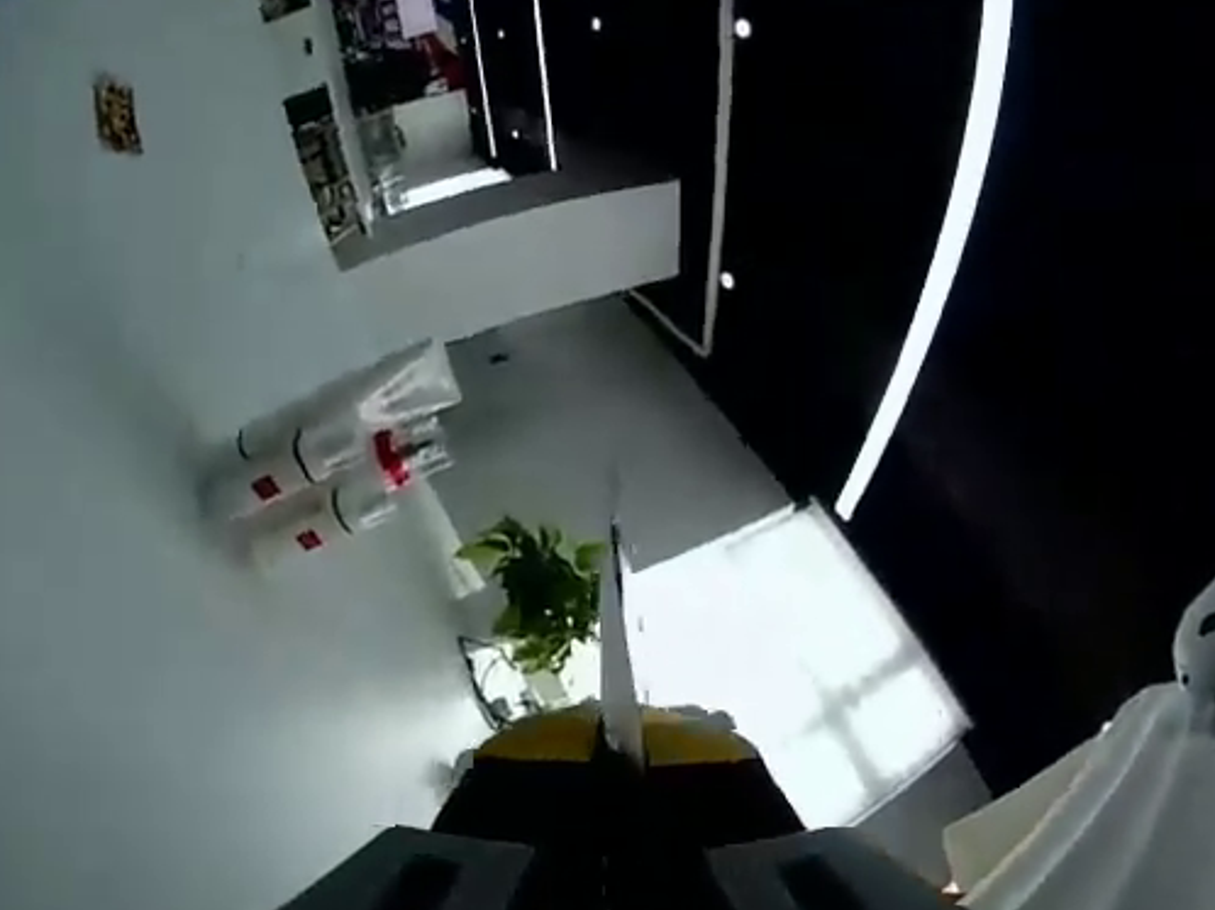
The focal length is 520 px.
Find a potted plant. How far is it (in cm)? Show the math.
Position in the image: (550, 576)
Opposite edges: (504, 518), (583, 641)
Size in the image = √((583 - 504)² + (641 - 518)²) = 146 px
Physical size ≈ 33.9 cm
Depth = focal length · physical size / size in the image = 520 · 33.9 / 146 = 120.7 cm
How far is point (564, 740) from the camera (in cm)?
8.8
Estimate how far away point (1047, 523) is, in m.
1.681
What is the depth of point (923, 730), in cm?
216.1
